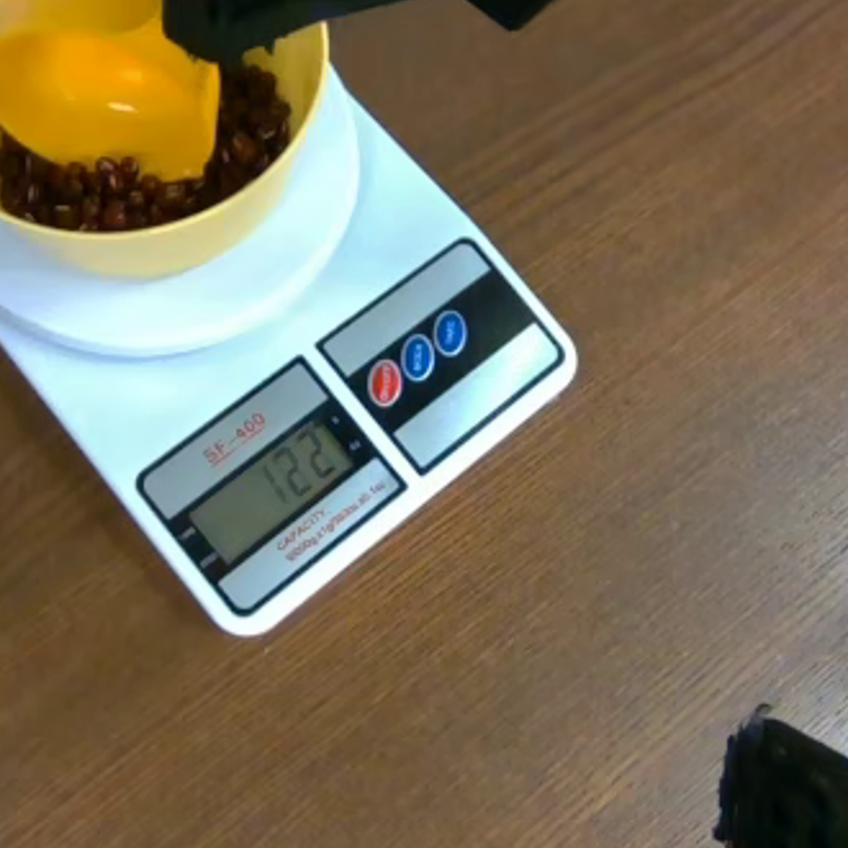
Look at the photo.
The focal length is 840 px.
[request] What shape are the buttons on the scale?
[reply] The buttons on the scale are oval.
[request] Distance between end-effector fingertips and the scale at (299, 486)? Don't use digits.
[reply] one hundred seventy-five millimetres
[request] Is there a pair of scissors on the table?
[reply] No, there isn't.
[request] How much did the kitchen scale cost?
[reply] I can't tell from the photo.
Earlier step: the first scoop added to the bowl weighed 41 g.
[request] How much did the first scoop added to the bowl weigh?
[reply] The first scoop weighed 41 g.
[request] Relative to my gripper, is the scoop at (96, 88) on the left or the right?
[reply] left
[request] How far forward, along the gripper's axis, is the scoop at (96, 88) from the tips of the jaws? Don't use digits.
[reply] one hundred eighty-three millimetres
